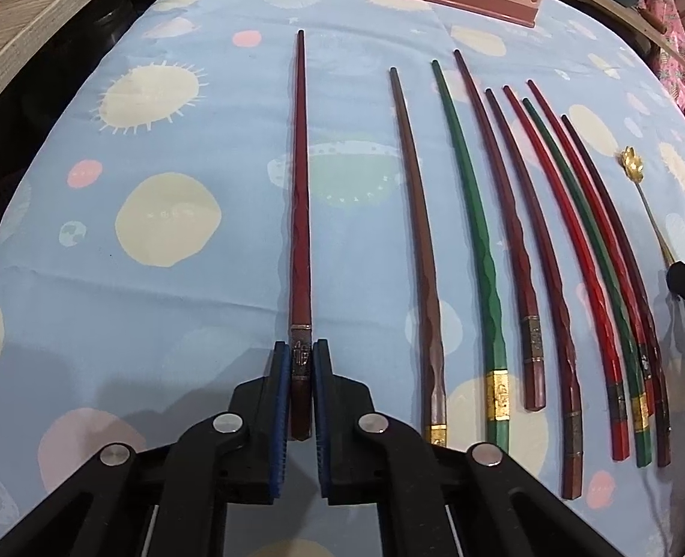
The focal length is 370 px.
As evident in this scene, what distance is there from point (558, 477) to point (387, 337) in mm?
102

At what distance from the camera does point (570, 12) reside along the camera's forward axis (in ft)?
1.22

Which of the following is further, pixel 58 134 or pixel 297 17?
pixel 297 17

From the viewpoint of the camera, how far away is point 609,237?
173mm

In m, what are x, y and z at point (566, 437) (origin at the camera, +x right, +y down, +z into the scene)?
(0.099, 0.069, 0.128)

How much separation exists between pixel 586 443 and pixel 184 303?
0.604 ft

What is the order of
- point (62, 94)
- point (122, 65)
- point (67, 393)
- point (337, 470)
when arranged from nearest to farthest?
1. point (337, 470)
2. point (67, 393)
3. point (122, 65)
4. point (62, 94)

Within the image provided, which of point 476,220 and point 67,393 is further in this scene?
point 476,220

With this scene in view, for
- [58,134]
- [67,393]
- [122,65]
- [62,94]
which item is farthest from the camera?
[62,94]

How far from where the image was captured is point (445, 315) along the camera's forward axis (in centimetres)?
14.5

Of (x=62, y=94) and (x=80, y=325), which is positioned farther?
(x=62, y=94)

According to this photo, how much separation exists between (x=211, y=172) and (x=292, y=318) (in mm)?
79

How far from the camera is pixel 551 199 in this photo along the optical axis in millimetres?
181

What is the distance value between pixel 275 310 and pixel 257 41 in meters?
0.18

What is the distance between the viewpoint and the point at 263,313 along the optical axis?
13.4 cm

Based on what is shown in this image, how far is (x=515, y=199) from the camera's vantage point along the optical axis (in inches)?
6.96

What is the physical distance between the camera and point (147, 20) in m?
0.21

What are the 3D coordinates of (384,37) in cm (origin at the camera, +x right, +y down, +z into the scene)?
(3.5, -17.0, 22.3)

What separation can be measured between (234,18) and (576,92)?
0.29 metres

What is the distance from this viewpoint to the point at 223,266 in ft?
0.46

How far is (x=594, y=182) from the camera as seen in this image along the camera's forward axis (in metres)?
0.20

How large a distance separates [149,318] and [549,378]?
16.6cm

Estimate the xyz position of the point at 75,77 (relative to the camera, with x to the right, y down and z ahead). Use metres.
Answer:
(-0.350, -0.267, 0.342)
